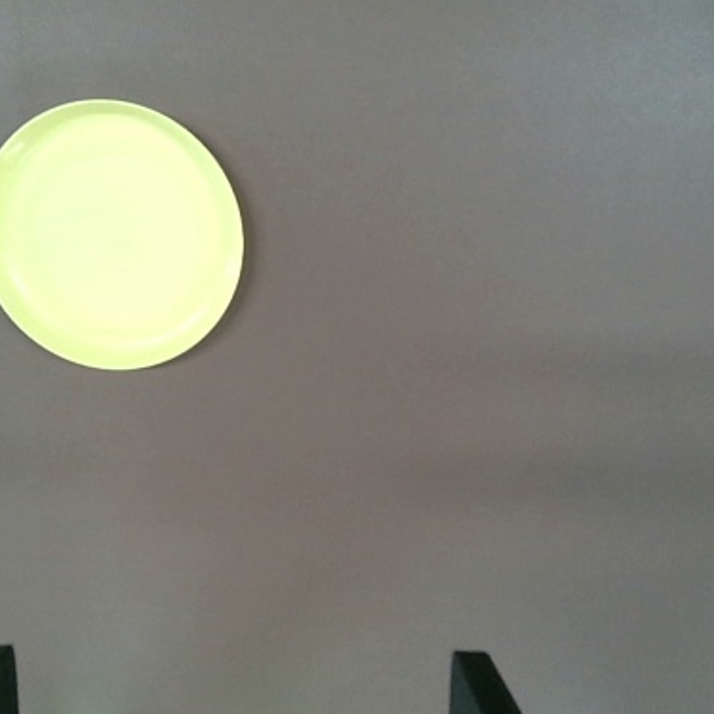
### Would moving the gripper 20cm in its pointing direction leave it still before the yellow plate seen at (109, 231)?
Yes

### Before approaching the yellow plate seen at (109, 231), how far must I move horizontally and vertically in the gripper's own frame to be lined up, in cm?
11.5 left, 13.8 up

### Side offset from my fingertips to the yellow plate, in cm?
11.5 left

